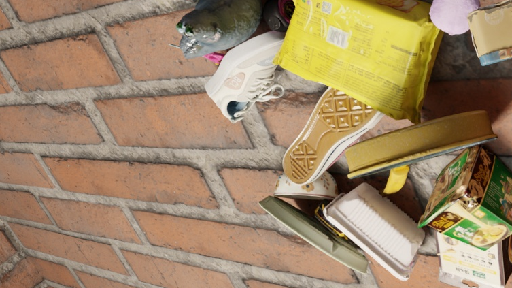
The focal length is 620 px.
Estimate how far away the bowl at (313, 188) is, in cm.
110.1
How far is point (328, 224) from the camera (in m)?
1.072
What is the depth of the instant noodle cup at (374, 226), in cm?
102.6
